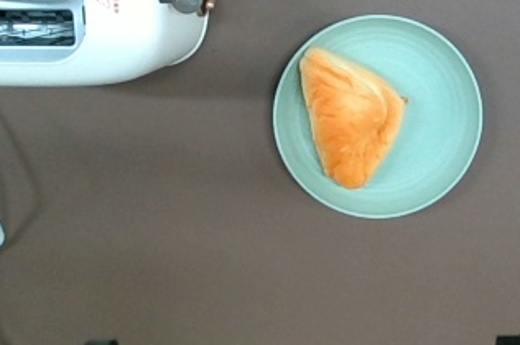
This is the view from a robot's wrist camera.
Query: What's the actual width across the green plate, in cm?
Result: 19.8 cm.
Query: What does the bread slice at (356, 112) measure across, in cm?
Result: 10.0 cm.
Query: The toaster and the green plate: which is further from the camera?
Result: The green plate.
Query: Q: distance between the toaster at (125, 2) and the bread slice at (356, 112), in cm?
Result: 22.1 cm.
